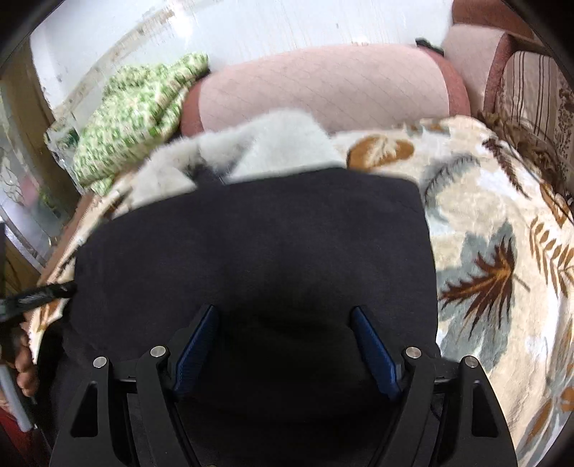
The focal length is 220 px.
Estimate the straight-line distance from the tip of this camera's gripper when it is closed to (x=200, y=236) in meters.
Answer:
0.077

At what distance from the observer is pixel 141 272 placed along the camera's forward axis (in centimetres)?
13.9

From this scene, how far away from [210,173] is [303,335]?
0.962 feet

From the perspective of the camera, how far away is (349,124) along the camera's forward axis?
428 millimetres

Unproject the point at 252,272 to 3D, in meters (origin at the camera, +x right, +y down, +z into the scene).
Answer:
(-0.019, 0.015, 0.131)

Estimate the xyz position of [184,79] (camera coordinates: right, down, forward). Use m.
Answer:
(-0.287, -0.487, 0.455)

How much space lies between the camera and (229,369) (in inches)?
4.03

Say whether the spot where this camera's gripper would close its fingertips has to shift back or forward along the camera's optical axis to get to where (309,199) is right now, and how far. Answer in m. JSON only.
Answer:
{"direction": "forward", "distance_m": 0.033}

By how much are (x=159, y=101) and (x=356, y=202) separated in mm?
542

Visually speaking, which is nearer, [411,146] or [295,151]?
[295,151]

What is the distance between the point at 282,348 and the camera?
0.107 m

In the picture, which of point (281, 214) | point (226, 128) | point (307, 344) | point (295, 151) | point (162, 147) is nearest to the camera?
point (307, 344)

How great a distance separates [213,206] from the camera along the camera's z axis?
164 mm

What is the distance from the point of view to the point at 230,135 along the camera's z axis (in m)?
0.303

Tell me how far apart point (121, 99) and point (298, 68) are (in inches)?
20.89

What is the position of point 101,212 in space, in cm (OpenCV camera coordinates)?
(-52.5, -10.1, 47.1)

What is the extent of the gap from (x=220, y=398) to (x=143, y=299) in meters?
0.085

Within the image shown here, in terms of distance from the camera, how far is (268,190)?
169 mm

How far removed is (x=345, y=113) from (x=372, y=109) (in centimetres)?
6.6

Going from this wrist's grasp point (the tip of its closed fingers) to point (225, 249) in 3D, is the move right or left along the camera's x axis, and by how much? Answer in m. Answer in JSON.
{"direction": "left", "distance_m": 0.039}

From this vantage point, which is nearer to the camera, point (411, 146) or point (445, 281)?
point (445, 281)

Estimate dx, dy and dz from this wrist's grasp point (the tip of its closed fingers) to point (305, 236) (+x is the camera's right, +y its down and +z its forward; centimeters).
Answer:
(1.3, -4.3, 1.3)

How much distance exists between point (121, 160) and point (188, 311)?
0.614 meters

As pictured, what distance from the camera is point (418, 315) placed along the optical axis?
11.8 cm

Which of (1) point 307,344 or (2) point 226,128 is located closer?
(1) point 307,344

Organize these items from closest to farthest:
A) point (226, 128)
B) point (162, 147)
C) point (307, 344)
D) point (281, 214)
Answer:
1. point (307, 344)
2. point (281, 214)
3. point (162, 147)
4. point (226, 128)

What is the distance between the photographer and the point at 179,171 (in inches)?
11.88
